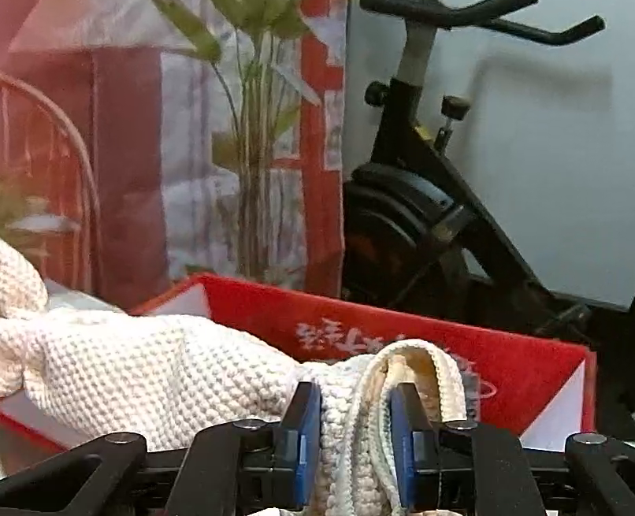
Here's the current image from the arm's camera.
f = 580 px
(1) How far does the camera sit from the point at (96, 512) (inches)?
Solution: Somewhere near 2.6 in.
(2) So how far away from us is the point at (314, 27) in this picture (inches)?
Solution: About 38.2 in.
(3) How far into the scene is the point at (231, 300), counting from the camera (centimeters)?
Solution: It's about 46.3 cm away.
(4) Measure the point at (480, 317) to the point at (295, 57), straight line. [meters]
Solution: approx 0.624 m
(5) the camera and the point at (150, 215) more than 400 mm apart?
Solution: Yes.
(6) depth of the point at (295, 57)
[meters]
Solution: Its depth is about 0.957 m.
